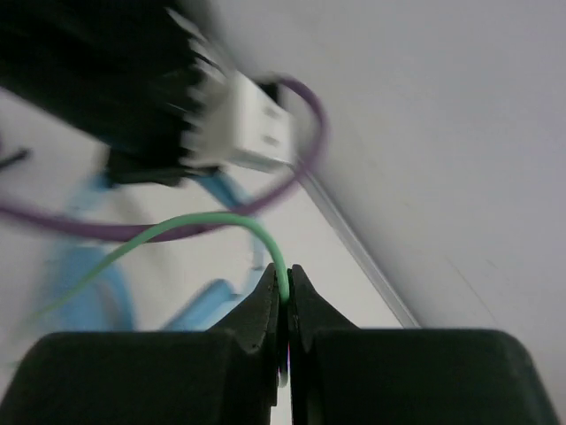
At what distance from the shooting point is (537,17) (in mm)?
439

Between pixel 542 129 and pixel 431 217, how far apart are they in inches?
9.43

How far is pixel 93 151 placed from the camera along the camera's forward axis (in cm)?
57.5

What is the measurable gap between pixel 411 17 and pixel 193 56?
469 millimetres

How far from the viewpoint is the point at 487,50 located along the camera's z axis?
0.49 m

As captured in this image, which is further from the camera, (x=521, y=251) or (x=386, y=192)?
(x=386, y=192)

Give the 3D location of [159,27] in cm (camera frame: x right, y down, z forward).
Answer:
(-6.6, -9.7, 17.9)

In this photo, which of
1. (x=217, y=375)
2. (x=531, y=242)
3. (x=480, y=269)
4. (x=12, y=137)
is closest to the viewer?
(x=217, y=375)

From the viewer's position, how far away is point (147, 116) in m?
0.23

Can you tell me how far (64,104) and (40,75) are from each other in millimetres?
21

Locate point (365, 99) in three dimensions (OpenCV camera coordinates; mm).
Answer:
(148, -217, 655)

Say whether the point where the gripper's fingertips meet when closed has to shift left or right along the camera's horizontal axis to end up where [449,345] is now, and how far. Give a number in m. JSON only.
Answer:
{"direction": "right", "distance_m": 0.017}

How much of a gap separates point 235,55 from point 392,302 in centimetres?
67.6

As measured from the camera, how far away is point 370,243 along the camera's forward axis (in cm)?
80.9

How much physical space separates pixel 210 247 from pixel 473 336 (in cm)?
60.1

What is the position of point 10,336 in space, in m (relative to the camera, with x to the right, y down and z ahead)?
(-0.358, 0.156, 0.445)

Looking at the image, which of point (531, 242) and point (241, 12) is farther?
point (241, 12)

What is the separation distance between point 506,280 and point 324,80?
1.678ft

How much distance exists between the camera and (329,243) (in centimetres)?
74.0

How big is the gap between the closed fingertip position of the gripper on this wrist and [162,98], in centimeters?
14.8

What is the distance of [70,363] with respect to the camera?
0.03 m

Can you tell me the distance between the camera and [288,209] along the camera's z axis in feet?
2.37

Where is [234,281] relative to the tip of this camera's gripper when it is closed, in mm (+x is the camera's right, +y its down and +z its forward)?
(-91, 93, 465)

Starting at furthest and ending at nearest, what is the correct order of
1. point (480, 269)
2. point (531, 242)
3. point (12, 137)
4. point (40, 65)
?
point (480, 269), point (531, 242), point (12, 137), point (40, 65)

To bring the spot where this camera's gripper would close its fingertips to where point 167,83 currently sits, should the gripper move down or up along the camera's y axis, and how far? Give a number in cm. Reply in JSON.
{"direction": "up", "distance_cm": 10.5}

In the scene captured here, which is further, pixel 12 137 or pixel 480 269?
pixel 480 269

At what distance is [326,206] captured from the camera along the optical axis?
77.7 cm
